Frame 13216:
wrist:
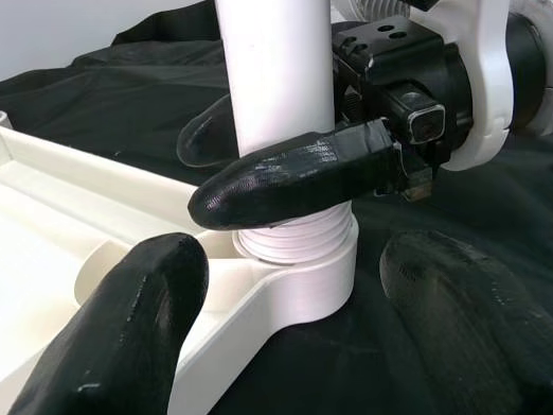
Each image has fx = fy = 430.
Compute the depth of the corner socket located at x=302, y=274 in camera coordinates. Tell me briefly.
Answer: 18.4 centimetres.
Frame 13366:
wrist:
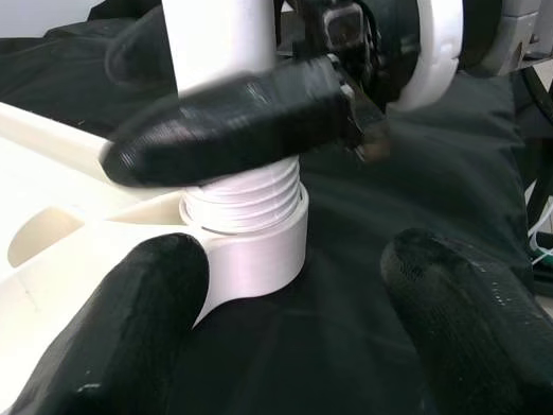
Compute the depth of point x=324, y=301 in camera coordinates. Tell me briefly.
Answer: Point x=324, y=301 sits about 21.5 centimetres away.
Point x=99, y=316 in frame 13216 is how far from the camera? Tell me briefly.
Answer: 6.3 centimetres.
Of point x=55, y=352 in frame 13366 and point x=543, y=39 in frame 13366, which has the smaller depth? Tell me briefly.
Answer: Point x=55, y=352 in frame 13366 is closest.
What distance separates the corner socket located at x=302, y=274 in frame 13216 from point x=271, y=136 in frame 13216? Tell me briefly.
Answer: It comes to 6.3 centimetres.
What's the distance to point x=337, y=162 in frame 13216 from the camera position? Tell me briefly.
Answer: Roughly 13.4 centimetres from the viewpoint.
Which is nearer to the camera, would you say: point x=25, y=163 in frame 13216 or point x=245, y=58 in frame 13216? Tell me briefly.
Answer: It looks like point x=245, y=58 in frame 13216 is nearer.
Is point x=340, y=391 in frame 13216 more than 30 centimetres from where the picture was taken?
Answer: No
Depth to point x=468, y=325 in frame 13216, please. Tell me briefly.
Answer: Estimated at 6.7 centimetres.
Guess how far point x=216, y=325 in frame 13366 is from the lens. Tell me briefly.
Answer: Estimated at 20.6 centimetres.
